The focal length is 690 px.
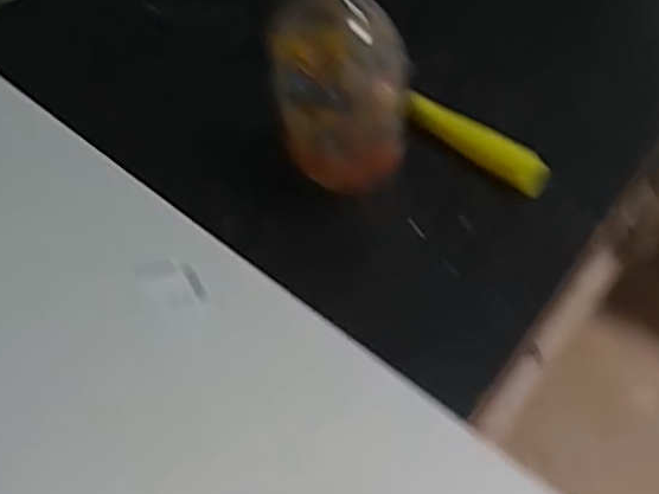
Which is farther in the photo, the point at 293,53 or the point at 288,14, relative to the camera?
the point at 288,14

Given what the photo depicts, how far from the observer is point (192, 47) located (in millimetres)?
689

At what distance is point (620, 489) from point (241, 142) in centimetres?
107.6

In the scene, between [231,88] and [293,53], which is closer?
[293,53]

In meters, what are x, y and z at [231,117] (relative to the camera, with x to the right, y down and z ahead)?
(-0.110, -0.146, 0.801)

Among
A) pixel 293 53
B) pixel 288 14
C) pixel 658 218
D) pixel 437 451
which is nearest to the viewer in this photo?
pixel 437 451

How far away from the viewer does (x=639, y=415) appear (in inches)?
54.95

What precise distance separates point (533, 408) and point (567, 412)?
70mm

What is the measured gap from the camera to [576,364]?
1.376 meters

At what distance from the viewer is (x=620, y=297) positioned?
1387 mm

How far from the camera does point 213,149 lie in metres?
0.849

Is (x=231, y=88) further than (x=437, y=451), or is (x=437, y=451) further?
(x=231, y=88)

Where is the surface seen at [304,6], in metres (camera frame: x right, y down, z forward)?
(-0.020, -0.193, 0.568)

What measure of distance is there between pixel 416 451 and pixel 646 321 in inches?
45.09

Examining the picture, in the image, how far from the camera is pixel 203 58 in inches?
27.98

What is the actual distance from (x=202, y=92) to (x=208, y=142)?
3.44 inches

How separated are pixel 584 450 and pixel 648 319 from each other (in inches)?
11.99

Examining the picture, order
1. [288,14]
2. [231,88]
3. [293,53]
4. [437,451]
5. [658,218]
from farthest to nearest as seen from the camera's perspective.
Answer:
1. [658,218]
2. [231,88]
3. [288,14]
4. [293,53]
5. [437,451]

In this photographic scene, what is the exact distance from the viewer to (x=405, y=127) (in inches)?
22.13

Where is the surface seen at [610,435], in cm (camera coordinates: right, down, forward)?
(57.9, 38.7, 138.0)

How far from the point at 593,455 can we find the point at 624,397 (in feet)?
0.446

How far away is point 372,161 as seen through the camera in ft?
1.871

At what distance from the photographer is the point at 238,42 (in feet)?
2.310
